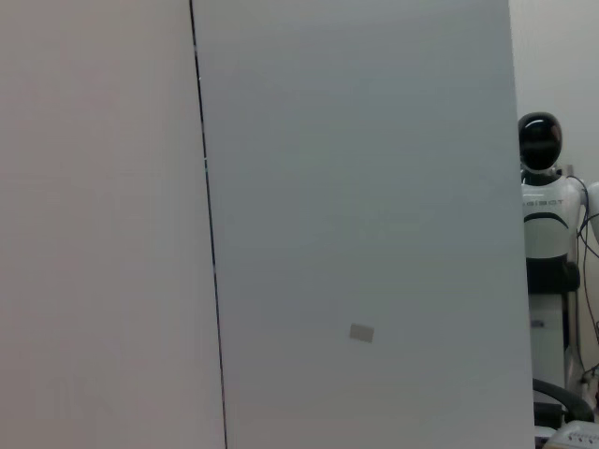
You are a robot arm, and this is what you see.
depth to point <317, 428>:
75.8 cm
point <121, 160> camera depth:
60.4 cm
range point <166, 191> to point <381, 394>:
37.3 cm
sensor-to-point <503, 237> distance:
68.6 cm
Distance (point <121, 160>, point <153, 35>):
17.6 cm
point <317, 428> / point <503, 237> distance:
34.4 cm
